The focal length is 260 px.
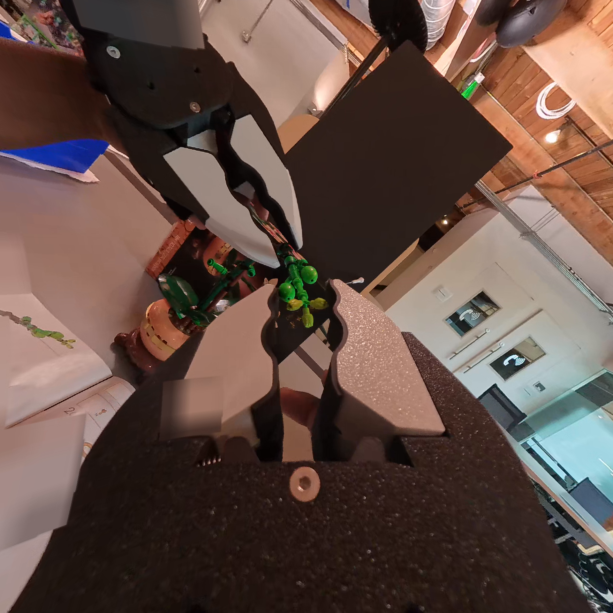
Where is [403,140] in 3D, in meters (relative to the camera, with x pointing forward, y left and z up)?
(0.475, -0.179, 0.307)

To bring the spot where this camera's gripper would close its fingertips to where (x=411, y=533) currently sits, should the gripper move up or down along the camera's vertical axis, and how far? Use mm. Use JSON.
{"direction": "down", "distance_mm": 49}

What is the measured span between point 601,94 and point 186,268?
3.655 meters

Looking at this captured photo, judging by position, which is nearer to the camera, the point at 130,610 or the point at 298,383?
the point at 130,610

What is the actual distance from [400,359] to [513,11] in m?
3.244

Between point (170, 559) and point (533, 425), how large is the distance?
6233mm

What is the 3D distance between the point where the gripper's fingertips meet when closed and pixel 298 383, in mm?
412

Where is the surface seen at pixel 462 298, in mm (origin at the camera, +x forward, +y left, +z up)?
(4453, -2706, 130)

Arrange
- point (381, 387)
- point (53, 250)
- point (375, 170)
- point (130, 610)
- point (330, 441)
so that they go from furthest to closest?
point (375, 170) > point (53, 250) > point (330, 441) > point (381, 387) > point (130, 610)

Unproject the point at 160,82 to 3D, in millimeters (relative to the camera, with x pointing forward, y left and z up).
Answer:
(144, 82, 125)

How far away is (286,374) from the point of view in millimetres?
510

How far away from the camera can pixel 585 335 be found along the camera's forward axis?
4.172 metres

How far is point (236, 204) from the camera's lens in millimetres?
165

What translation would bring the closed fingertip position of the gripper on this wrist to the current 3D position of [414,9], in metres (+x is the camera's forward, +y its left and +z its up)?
(1.069, -0.513, 1.390)

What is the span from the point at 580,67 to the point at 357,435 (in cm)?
371.9

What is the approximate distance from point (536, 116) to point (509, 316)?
2838mm

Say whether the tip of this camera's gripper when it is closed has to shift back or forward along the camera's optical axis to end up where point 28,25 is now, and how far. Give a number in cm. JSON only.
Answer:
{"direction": "forward", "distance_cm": 53.0}

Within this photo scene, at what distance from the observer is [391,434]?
0.063 m

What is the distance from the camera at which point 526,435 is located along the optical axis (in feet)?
14.395

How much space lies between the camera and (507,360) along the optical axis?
4475mm

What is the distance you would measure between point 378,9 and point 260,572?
210.8 centimetres

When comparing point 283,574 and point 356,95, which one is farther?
point 356,95

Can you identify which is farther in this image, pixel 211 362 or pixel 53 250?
pixel 53 250

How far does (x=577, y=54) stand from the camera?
2.149 metres

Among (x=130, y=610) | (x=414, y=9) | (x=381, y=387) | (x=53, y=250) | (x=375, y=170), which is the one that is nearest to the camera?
(x=130, y=610)

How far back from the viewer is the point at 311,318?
14.7cm

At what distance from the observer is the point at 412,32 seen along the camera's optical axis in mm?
1314
